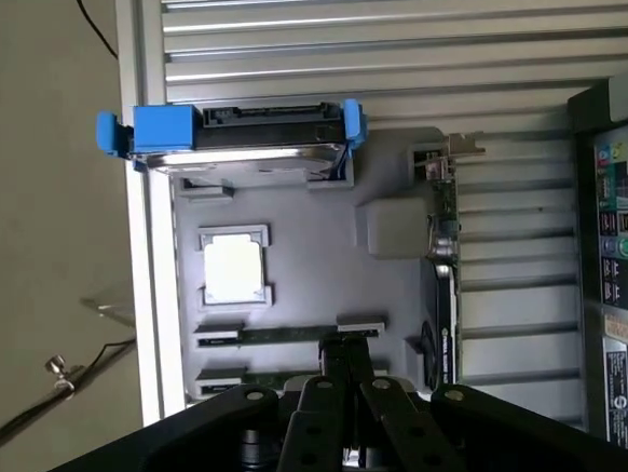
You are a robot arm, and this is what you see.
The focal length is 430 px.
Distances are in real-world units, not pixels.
> The spot at 527,237 and the spot at 78,274: distance?
1213 mm.
> What is the distance between the grey parts tray near 311,212 and the spot at 11,94, measured point to point?
1289 mm.
> The spot at 1,27 or the grey parts tray near 311,212, farther from camera?
The spot at 1,27.
> Along the camera's depth axis, how much farther is the spot at 70,156 than the spot at 527,237?
857 mm.
